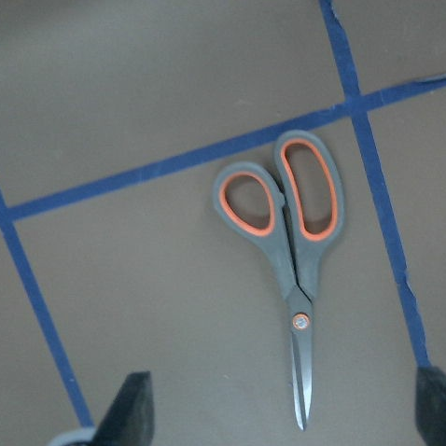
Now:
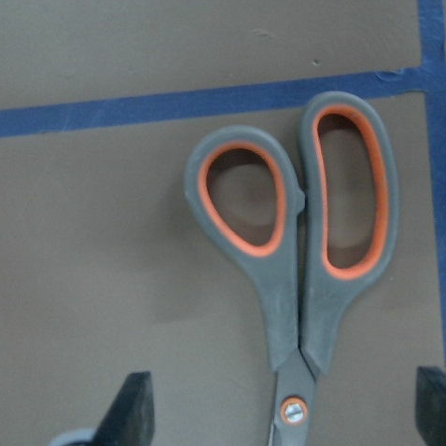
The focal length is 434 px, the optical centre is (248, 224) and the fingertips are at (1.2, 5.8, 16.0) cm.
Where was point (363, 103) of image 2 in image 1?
[309, 134]
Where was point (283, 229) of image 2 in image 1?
[274, 217]
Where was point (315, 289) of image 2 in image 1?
[300, 249]
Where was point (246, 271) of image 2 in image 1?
[257, 244]
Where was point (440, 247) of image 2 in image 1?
[379, 209]
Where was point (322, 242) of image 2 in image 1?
[299, 221]
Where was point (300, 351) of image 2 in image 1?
[298, 285]
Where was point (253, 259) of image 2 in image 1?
[260, 237]
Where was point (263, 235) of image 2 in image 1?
[264, 222]
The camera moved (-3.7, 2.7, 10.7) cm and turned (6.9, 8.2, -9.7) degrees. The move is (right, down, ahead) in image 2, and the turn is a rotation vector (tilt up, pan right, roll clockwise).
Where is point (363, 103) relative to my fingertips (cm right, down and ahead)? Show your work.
Same point in image 1: (309, 134)
Lens distortion: small
Corrected for the turn = (309, 134) rotated by (-6.9, -8.2, 9.7) degrees = (256, 194)
Disparity in x = 256 - 363 = -107 px
Pixels from centre = 256 - 248 = 8 px
Depth = (focal length * move right - pixels from centre * move ahead) / disparity = (434 * (-3.7) - 8 * 10.7) / (-107) = (-1605.8 - 85.6) / (-107) = -1691.4 / (-107) = 15.8 cm
Right of the camera = (x - centre x) * depth / focal length = (363 - 248) * 15.8 / 434 = 4.2 cm
Down from the camera = (y - centre y) * depth / focal length = (103 - 224) * 15.8 / 434 = -4.4 cm
Offset = (right, down, depth) - fingertips = (4.2, -4.4, 15.8) - (1.2, 5.8, 16.0) = (3.0, -10.2, -0.2) cm
Between the fingers? no
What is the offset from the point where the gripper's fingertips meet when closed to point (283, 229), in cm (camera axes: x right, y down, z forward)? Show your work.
Same point in image 1: (274, 217)
Lens distortion: small
Corrected for the turn = (274, 217) rotated by (-6.9, -8.2, 9.7) degrees = (208, 269)
Disparity in x = 208 - 283 = -75 px
Pixels from centre = 208 - 248 = -40 px
Depth = (focal length * move right - pixels from centre * move ahead) / disparity = (434 * (-3.7) - (-40) * 10.7) / (-75) = (-1605.8 - (-428)) / (-75) = -1177.8 / (-75) = 15.7 cm
Right of the camera = (x - centre x) * depth / focal length = (283 - 248) * 15.7 / 434 = 1.3 cm
Down from the camera = (y - centre y) * depth / focal length = (229 - 224) * 15.7 / 434 = 0.2 cm
Offset = (right, down, depth) - fingertips = (1.3, 0.2, 15.7) - (1.2, 5.8, 16.0) = (0.1, -5.6, -0.3) cm
Between the fingers? no
